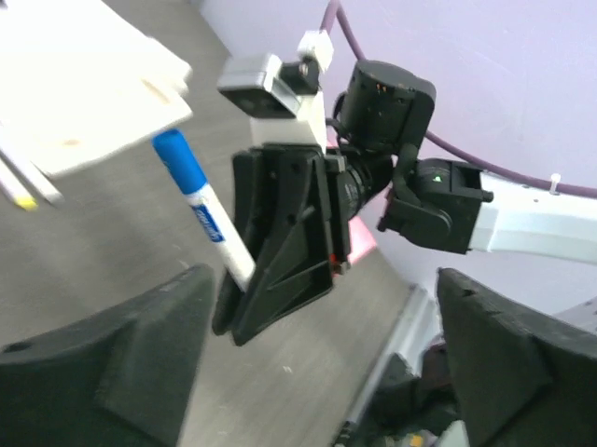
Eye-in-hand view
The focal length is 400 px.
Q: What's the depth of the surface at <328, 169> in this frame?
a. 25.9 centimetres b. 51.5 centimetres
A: a
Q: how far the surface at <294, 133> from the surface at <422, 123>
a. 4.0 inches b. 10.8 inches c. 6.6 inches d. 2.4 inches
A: a
